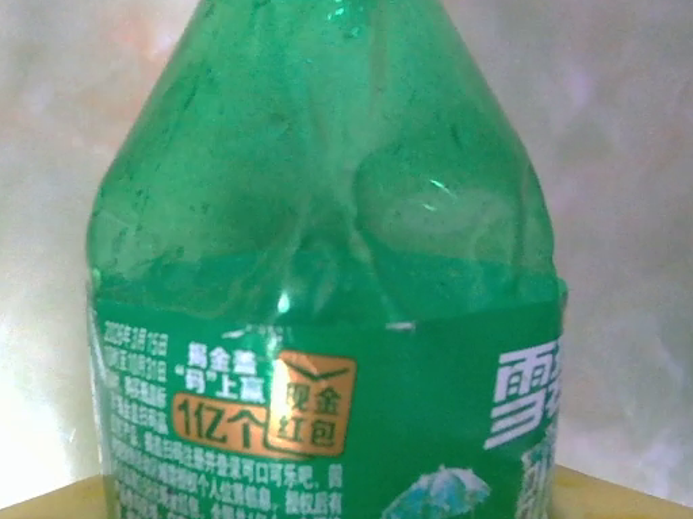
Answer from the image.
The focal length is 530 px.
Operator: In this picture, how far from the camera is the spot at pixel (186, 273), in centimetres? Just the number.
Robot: 6
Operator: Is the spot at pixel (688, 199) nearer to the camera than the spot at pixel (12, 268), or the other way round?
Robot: spot at pixel (12, 268)
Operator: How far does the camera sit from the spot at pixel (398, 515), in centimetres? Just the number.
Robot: 5
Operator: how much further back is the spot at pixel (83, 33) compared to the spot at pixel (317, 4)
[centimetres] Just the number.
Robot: 2
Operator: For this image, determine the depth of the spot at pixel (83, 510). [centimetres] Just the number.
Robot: 7
